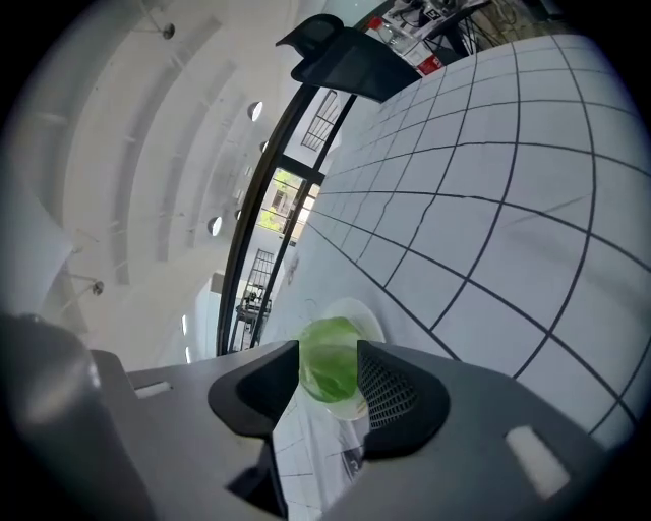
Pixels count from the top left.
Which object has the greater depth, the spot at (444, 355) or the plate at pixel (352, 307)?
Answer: the plate at pixel (352, 307)
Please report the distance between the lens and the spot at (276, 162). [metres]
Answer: 0.570 m
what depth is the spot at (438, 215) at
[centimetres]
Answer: 12.7 cm
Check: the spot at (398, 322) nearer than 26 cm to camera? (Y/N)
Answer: Y
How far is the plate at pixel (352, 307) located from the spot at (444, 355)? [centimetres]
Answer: 12.3 cm
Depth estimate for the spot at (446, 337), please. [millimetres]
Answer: 93 mm
